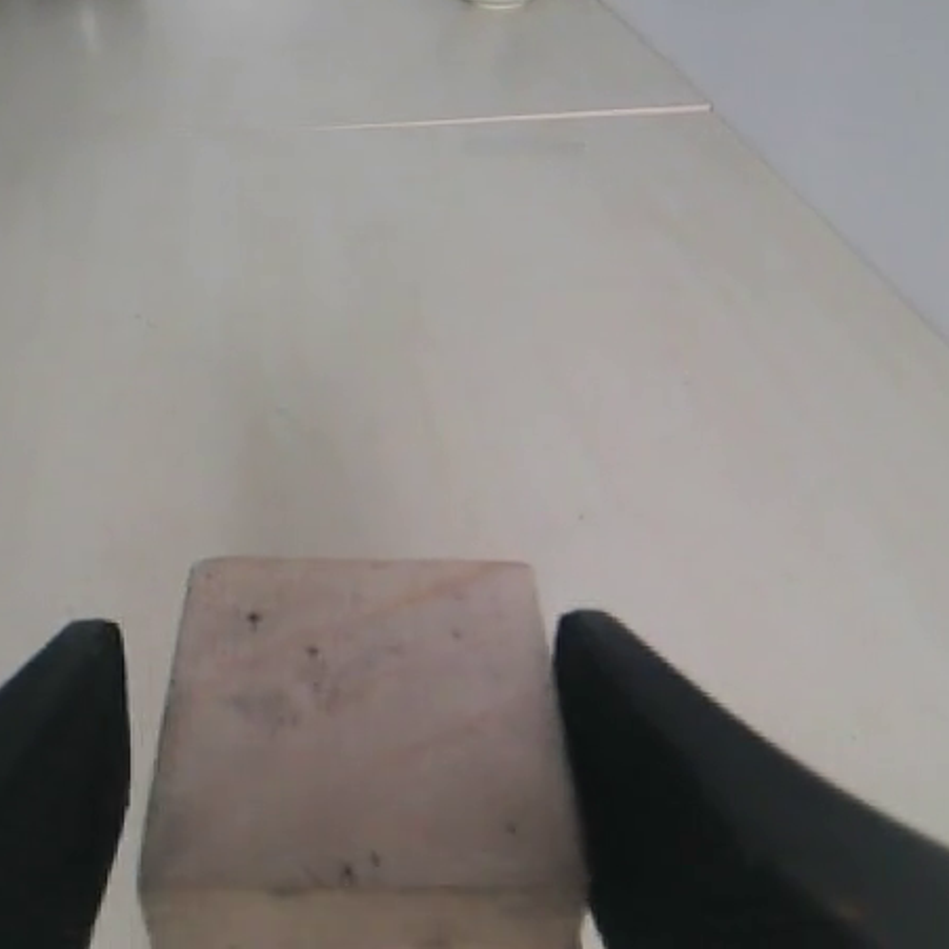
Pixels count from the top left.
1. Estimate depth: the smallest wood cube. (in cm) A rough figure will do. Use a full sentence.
The distance between the lens and the smallest wood cube is 10 centimetres.
